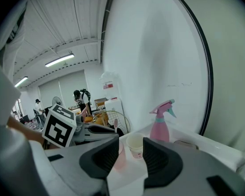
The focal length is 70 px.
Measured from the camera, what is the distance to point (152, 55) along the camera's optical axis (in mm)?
326

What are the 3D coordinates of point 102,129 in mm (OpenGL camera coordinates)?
(-68, -103, -205)

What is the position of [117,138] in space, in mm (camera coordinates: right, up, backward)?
(-10, -66, -98)

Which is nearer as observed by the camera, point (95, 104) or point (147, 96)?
point (147, 96)

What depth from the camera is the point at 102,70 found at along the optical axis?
3.674m

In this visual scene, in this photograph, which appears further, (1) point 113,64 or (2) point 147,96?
(1) point 113,64

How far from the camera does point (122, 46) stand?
67.0 cm

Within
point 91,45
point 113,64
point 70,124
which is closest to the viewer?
point 70,124

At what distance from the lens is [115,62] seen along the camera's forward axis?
1.088 meters

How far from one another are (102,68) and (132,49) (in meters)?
3.580

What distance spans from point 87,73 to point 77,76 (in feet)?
1.954

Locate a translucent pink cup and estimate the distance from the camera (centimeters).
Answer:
[122,157], 16.4 centimeters

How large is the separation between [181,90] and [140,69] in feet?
1.056

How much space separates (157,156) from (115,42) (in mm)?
1229

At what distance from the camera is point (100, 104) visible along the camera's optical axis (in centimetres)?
348.1

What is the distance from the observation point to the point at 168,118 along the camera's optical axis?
0.298m

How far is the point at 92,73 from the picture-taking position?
3.578 m

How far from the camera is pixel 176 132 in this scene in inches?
9.17

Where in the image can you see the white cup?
[135,145]
